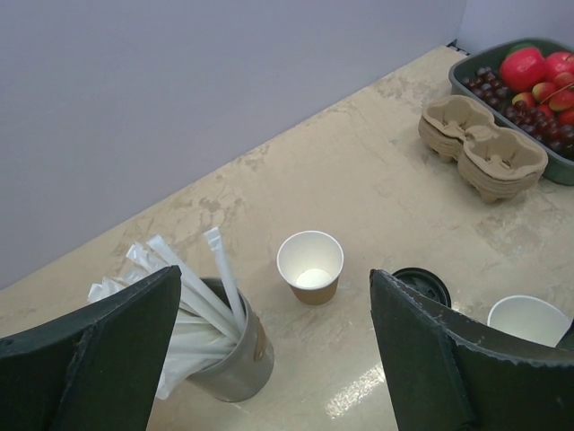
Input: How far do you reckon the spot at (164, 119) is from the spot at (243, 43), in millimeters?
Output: 184 mm.
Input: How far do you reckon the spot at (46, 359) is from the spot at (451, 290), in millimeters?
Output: 522 mm.
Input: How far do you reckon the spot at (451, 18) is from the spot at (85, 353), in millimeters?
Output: 1008 mm.
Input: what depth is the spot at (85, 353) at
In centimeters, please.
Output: 7.9 cm.
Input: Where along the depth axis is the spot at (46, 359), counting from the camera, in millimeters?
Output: 66 mm.
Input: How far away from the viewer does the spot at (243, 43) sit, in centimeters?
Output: 58.2 cm.
